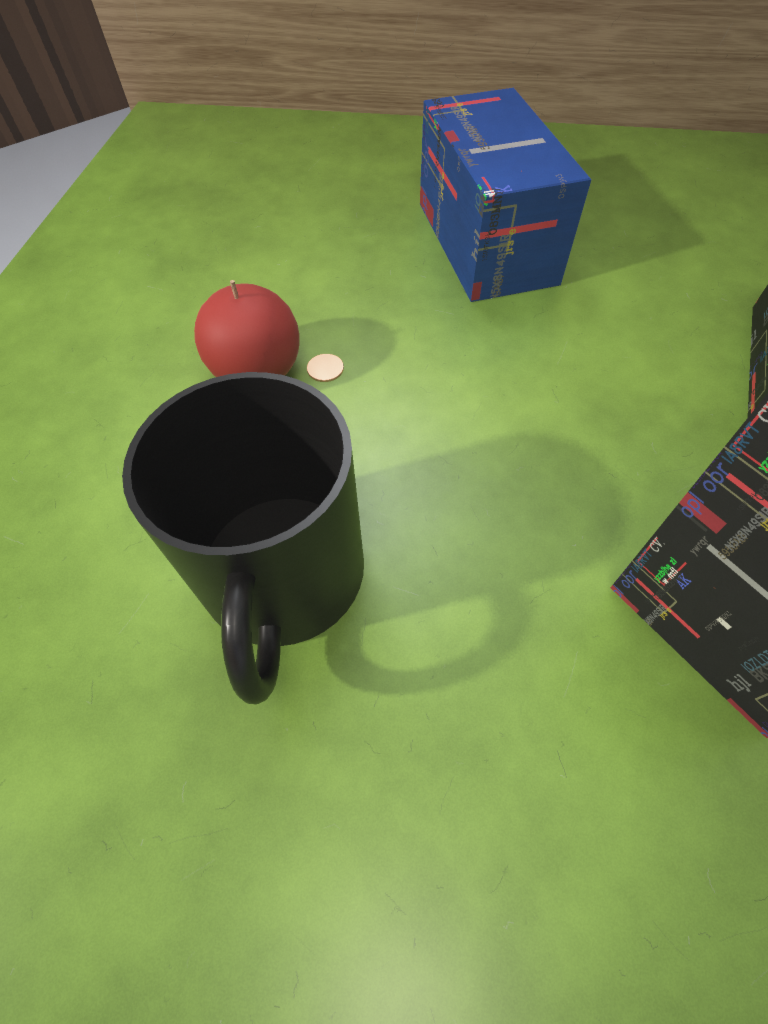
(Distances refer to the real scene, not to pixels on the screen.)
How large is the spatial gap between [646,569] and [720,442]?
0.419 ft

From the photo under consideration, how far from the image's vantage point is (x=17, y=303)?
15.55 inches

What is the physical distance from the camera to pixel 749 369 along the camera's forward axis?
1.146 ft

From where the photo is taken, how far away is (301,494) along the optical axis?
0.965ft

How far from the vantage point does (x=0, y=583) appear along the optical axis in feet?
0.921

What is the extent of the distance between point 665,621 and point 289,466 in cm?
18.9

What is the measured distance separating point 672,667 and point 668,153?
18.24 inches

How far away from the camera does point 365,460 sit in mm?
317

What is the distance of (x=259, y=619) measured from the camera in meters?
0.231

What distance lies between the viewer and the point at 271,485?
288 mm

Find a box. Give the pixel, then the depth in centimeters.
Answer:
[499,192], 32.5 centimeters

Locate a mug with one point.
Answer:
[246,492]

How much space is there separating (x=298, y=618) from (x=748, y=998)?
8.24 inches

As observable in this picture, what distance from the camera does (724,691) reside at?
24.3 centimetres

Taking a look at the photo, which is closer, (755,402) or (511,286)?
(755,402)

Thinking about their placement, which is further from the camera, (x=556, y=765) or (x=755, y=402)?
(x=755, y=402)

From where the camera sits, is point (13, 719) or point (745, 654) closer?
point (745, 654)

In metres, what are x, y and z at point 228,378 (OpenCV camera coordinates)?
(-0.062, -0.053, 0.223)

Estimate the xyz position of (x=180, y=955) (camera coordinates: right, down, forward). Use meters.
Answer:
(-0.074, 0.161, 0.202)
